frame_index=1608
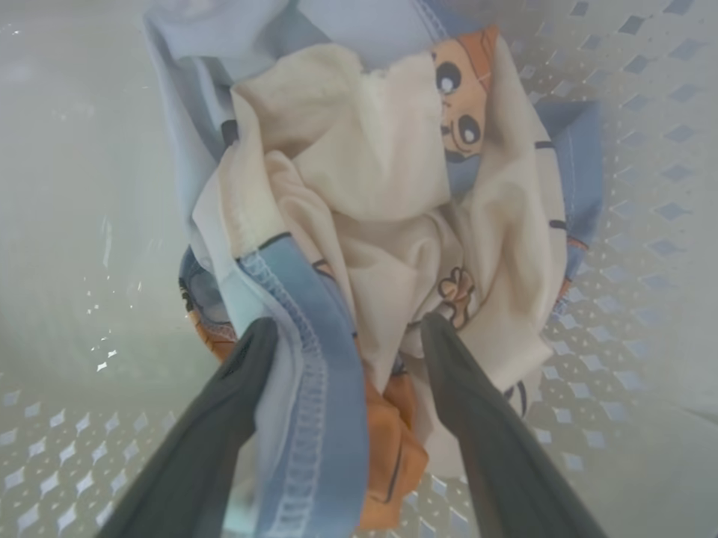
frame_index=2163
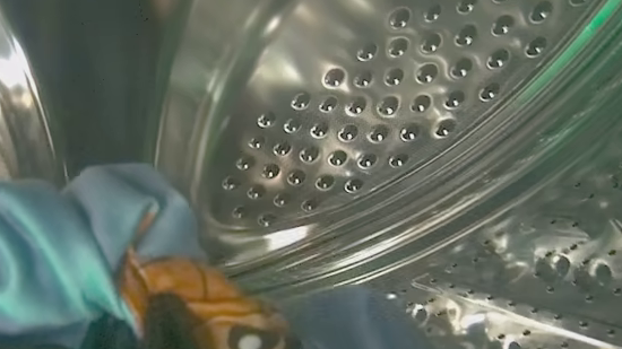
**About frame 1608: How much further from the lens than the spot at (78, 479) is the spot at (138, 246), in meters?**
0.032

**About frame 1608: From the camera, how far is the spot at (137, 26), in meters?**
0.142

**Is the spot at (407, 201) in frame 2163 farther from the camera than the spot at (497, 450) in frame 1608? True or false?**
true

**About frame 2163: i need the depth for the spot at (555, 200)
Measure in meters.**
0.264

